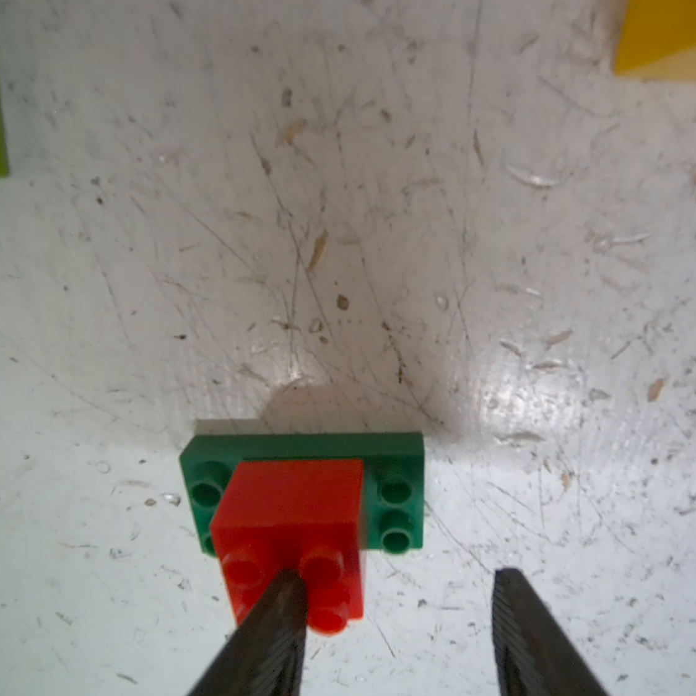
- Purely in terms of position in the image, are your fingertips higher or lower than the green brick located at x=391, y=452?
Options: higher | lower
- lower
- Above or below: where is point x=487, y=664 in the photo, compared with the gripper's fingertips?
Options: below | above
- below
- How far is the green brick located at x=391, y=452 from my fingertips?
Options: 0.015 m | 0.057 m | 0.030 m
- 0.030 m
